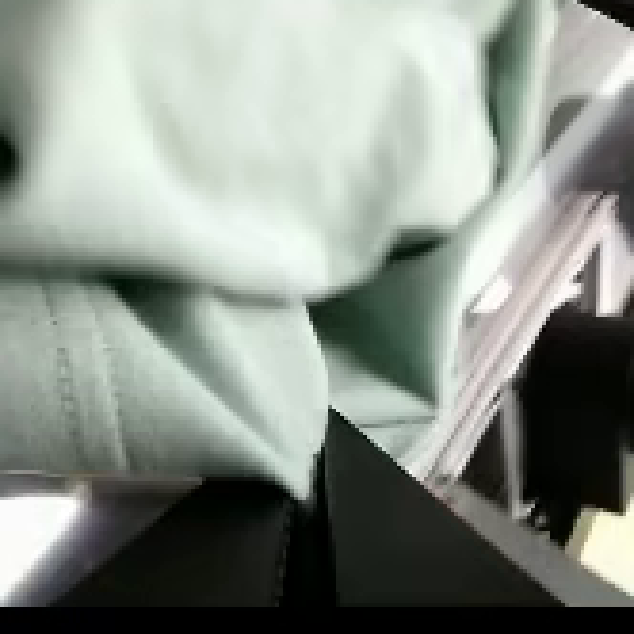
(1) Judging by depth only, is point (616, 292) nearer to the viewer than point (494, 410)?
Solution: no
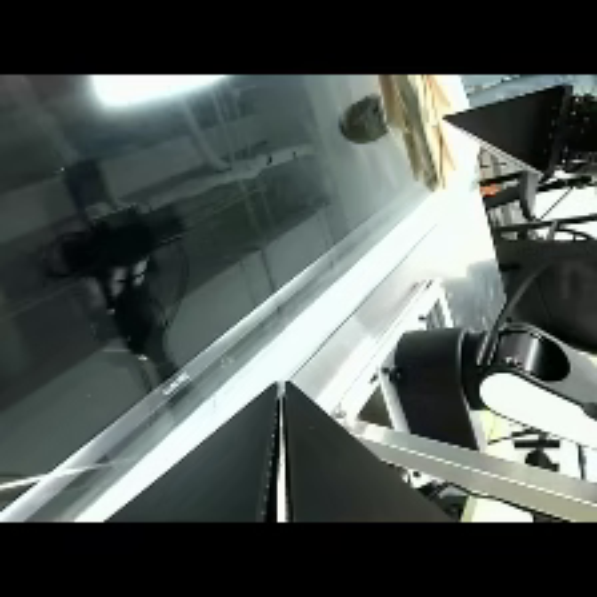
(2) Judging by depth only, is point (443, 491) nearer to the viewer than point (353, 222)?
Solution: no
